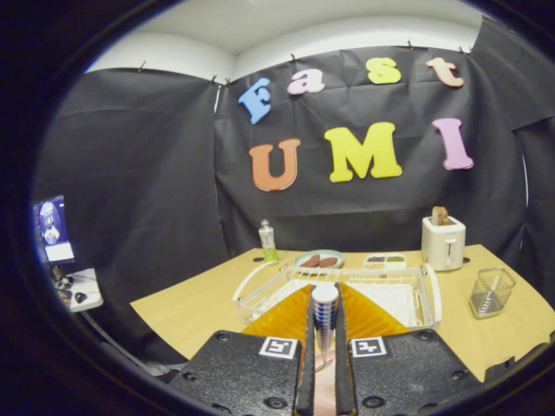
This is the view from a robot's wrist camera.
The distance from the camera to the white toaster seen at x=444, y=242 is 41.7cm.
The spoon seen at x=325, y=315 appears at a camera distance of 9.3cm.
Going straight from the white toaster seen at x=444, y=242 to pixel x=282, y=263 covers 63.5cm.
Looking through the camera, the green-capped bottle seen at x=267, y=240 is about 79.7cm away.
From the look of it, the small divided tray seen at x=385, y=261 is 63.1cm from the camera.
From the viewpoint, pixel x=179, y=154 is farther than pixel x=212, y=318 by approximately 57.9cm.
For pixel x=178, y=193 versus pixel x=216, y=125, closer to the camera is pixel x=178, y=193.
The camera is separated from pixel x=282, y=263 by 81.3cm.
